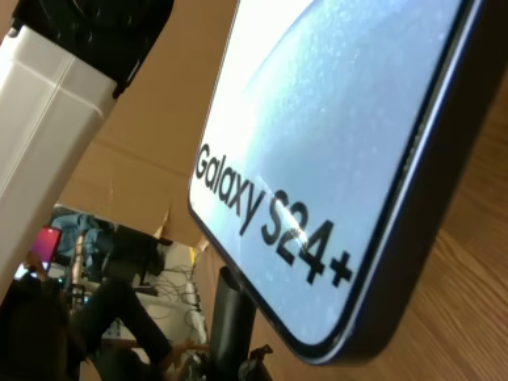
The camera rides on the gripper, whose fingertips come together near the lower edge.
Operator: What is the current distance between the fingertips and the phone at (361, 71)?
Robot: 6.9 centimetres
